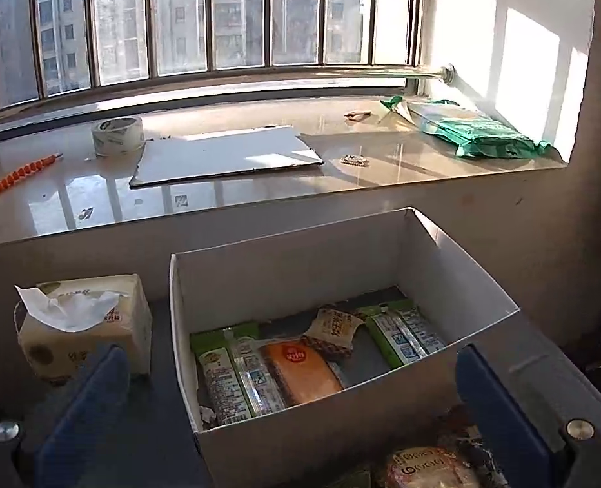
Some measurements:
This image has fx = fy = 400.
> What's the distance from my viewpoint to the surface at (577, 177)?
Approx. 674 millimetres.
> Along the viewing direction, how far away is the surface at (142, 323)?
Approx. 396 millimetres.
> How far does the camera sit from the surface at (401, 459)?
Approx. 246 millimetres.
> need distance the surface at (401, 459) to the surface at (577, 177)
Approx. 724 millimetres.
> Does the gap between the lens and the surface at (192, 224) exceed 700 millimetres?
No.
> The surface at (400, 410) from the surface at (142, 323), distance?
Approx. 274 millimetres.
